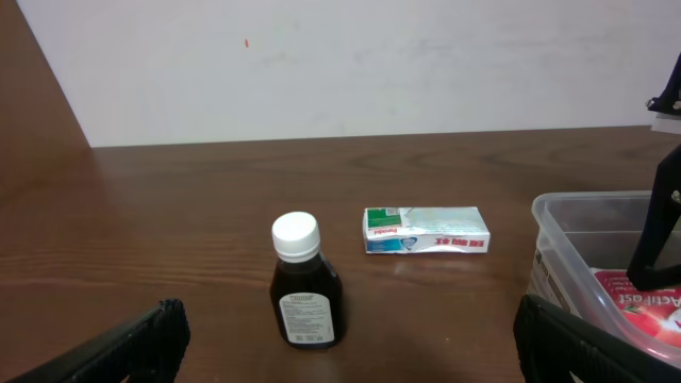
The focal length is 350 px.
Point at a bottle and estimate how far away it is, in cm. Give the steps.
Pixel: (305, 287)
Opposite edges: (271, 282), (338, 278)
Size in pixels = sqrt((338 - 271)^2 + (282 - 278)^2) = 67 px
Real size: about 4.7 cm
Depth = focal length * real size / size in pixels = 350 * 4.7 / 67 = 24.6 cm
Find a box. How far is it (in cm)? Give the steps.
Pixel: (402, 230)
Opposite edges: (363, 230), (487, 230)
Size in pixels = 487 - 363 = 124 px
Real size: about 11.9 cm
Depth = focal length * real size / size in pixels = 350 * 11.9 / 124 = 33.6 cm
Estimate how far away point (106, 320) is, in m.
0.306
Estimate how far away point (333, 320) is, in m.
0.254
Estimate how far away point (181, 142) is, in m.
0.637
